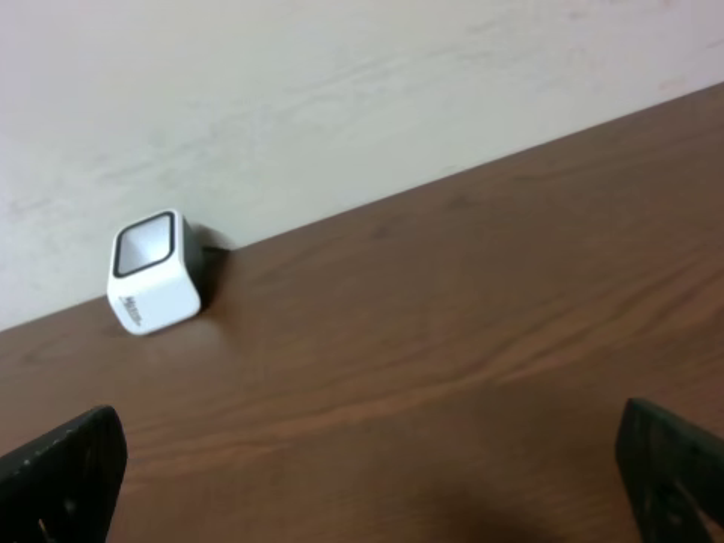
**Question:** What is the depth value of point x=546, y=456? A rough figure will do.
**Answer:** Approx. 10 in.

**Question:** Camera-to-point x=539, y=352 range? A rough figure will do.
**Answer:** Approx. 12 in.

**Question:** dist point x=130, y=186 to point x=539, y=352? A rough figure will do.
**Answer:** Approx. 20 in.

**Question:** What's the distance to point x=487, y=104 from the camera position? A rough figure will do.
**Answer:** Approx. 22 in.

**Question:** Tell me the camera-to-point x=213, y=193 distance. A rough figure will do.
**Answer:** Approx. 23 in.

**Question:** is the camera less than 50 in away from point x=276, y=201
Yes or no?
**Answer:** Yes.

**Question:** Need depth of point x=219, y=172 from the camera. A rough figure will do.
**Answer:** Approx. 23 in.

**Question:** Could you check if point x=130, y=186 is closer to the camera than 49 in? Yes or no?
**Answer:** Yes.

